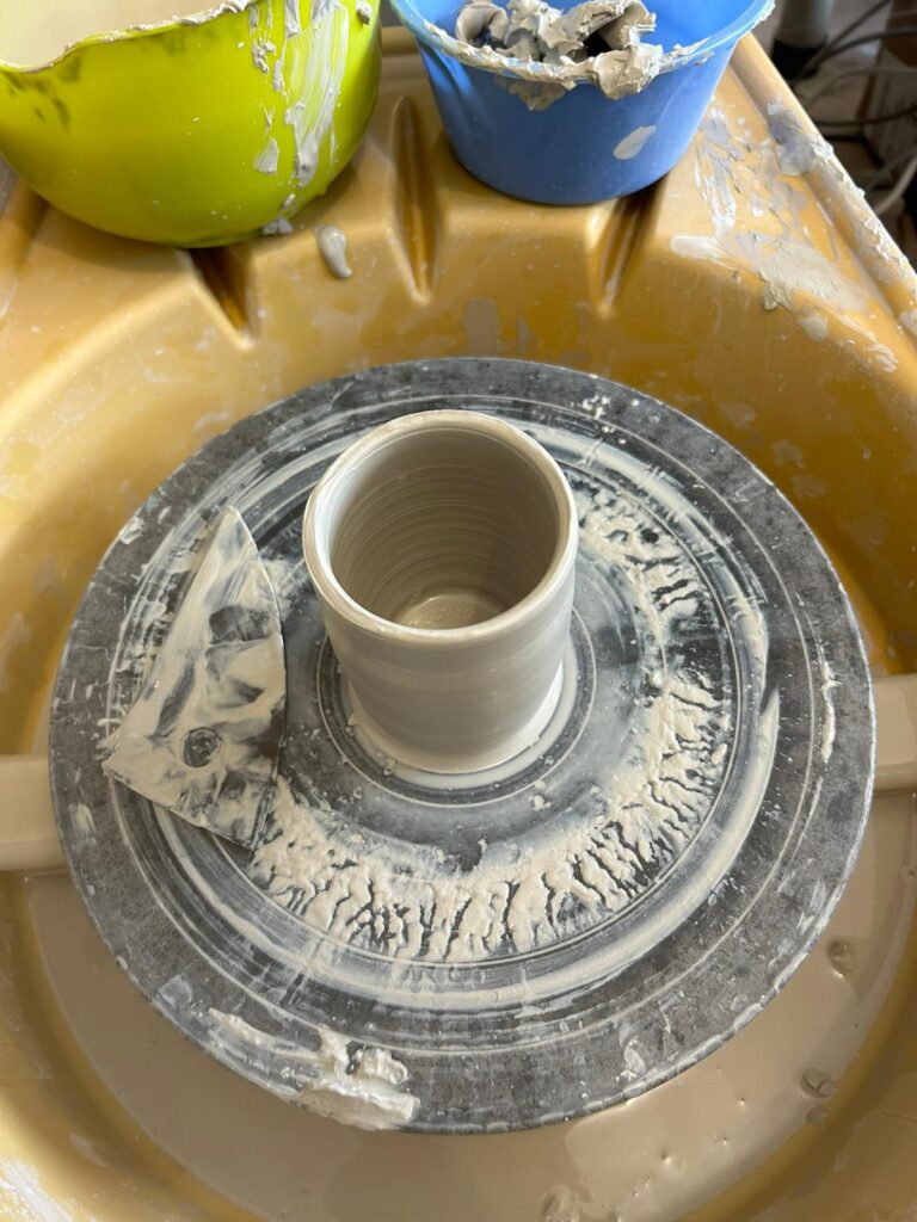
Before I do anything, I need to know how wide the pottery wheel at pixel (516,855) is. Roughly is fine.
approximately 290 millimeters

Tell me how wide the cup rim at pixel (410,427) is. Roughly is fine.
approximately 87 millimeters

